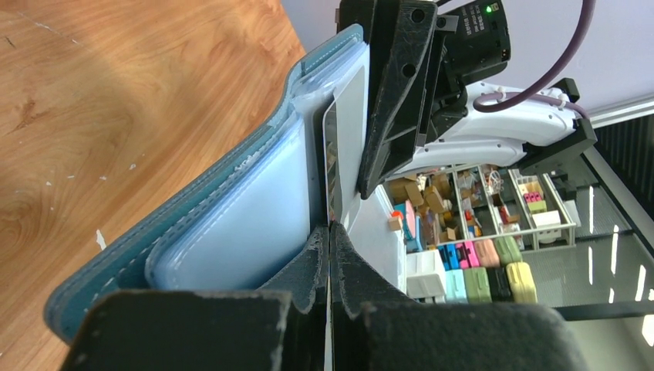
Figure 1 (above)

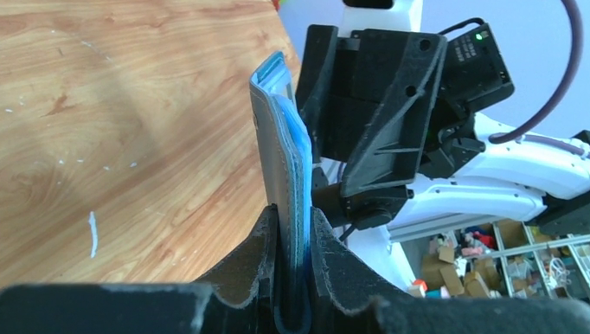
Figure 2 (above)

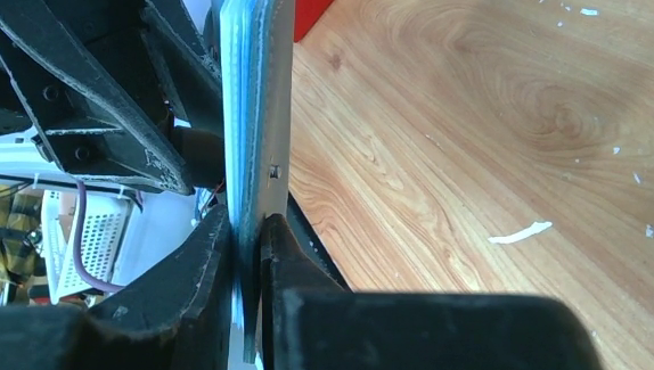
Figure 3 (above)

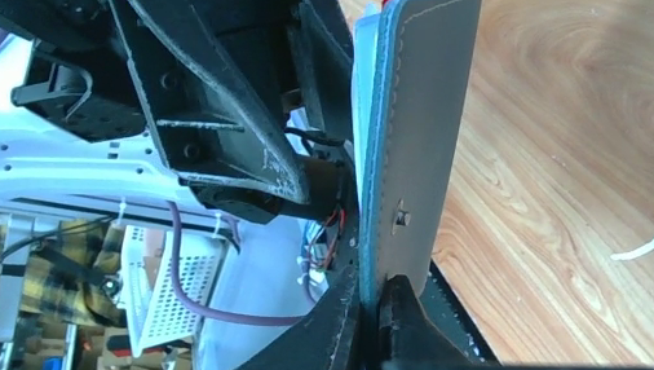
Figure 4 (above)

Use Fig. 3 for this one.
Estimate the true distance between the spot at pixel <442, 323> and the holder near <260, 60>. 7 cm
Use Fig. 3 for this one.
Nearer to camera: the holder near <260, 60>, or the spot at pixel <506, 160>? The holder near <260, 60>
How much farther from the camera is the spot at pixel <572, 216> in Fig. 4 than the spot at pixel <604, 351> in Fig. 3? 8 cm
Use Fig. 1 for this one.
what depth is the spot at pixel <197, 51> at 37 cm
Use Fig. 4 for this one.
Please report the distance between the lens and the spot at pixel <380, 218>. 11 cm
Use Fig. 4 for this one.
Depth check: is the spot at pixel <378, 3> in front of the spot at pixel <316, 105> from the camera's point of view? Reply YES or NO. NO
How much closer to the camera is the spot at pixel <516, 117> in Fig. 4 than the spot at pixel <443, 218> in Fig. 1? 442 cm
